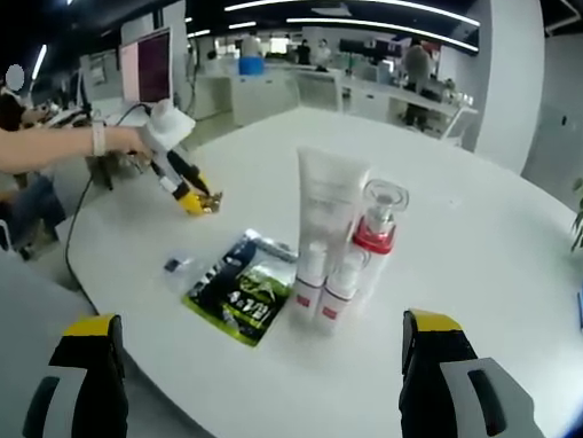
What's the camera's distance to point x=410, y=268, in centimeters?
About 33.9 centimeters from the camera.
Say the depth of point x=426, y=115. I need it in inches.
The camera is 104.0 inches from point x=426, y=115.
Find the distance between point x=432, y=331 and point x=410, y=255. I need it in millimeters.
Somewhere around 313 millimeters.
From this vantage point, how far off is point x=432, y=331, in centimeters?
8.1 centimeters from the camera.
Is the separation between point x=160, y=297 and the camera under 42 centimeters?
yes
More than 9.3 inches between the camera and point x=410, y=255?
yes
